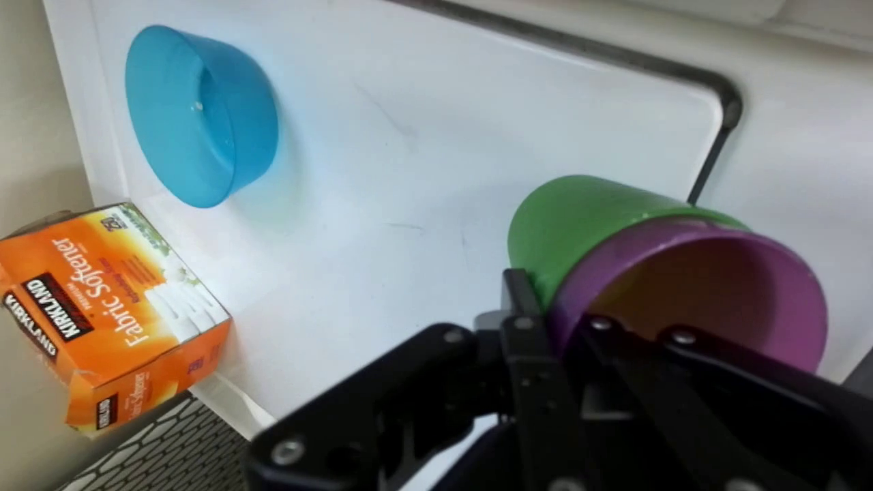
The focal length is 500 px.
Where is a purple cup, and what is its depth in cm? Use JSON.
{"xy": [704, 275], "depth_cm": 17.6}
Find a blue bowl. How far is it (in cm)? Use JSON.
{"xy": [201, 106], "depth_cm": 38.7}
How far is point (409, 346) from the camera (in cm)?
11.5
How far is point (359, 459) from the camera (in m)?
0.09
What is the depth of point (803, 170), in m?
0.19
